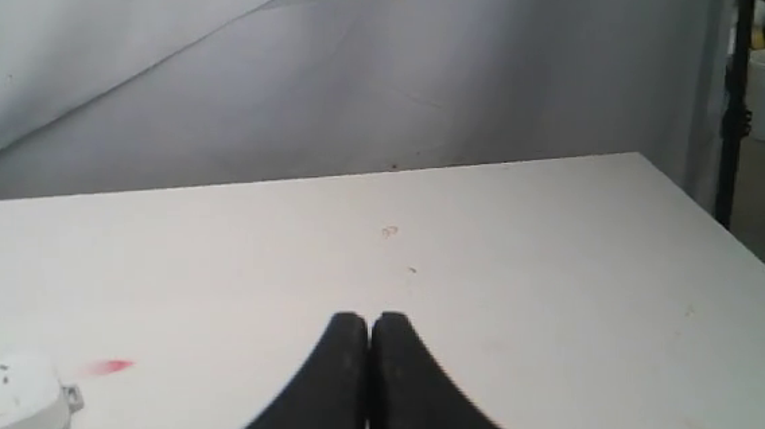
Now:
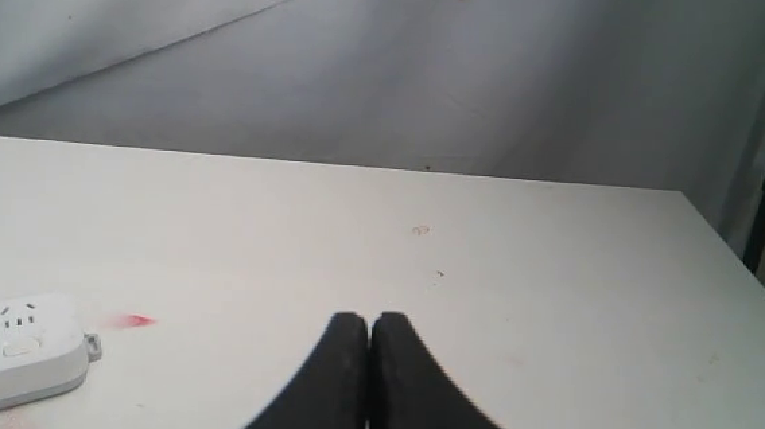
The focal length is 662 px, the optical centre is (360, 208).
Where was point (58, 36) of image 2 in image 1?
[4, 96]
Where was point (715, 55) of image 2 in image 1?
[651, 13]
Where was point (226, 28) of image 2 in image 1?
[171, 61]
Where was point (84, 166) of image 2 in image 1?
[45, 219]
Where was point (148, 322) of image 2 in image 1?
[126, 365]
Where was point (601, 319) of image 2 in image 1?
[573, 286]
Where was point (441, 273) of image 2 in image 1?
[412, 267]
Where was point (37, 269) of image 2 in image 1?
[8, 330]
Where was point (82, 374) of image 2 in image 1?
[65, 426]
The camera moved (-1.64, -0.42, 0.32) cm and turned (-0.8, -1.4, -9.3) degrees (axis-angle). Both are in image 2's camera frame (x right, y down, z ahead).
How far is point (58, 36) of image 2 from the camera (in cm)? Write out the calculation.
Match in image 1: (4, 96)
Lens distortion: small
Corrected for the turn = (4, 96) rotated by (0.8, 1.4, 9.3) degrees = (47, 34)
Shift in x = 47 - 58 = -11 px
Pixels from centre = 47 - 360 = -313 px
Depth = (focal length · move right - pixels from centre · move ahead) / shift = (662 · (-1.64) - (-313) · 0.32) / (-11) = (-1085.68 - (-100.16)) / (-11) = -985.52 / (-11) = 89.6 cm
